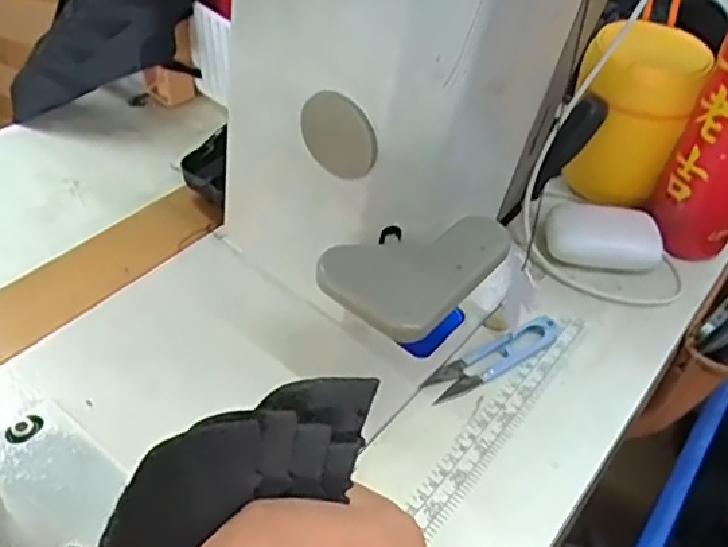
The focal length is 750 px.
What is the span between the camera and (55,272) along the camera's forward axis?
1.556 ft

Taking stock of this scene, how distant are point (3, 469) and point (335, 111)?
0.767 feet

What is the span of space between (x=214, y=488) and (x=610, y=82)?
0.425 metres

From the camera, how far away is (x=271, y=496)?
0.676 feet

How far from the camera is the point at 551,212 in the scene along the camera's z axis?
21.52 inches

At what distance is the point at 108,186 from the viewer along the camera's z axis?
582 millimetres

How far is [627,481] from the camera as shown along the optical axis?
1.202 m

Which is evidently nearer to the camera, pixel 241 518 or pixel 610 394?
pixel 241 518

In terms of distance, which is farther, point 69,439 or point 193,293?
point 193,293

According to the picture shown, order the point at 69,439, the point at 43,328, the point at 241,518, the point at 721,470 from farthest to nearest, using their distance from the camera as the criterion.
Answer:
the point at 721,470 → the point at 43,328 → the point at 69,439 → the point at 241,518

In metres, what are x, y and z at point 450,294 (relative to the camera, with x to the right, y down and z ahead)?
(0.044, 0.011, 0.384)

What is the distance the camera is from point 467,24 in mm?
325

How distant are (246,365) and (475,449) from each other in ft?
0.454

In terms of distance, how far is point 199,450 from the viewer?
0.198 metres

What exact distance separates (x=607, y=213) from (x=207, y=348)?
28.8 centimetres

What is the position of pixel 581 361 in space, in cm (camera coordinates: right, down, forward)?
(13.9, 5.6, 47.4)

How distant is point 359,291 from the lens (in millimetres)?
377

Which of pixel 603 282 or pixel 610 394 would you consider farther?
pixel 603 282

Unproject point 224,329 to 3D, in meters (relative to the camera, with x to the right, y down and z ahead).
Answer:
(-0.082, 0.033, 0.451)

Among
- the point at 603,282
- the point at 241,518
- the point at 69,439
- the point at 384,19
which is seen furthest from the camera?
the point at 603,282

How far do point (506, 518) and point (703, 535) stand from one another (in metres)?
0.333

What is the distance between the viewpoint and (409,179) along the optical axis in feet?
1.278

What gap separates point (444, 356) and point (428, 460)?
75mm
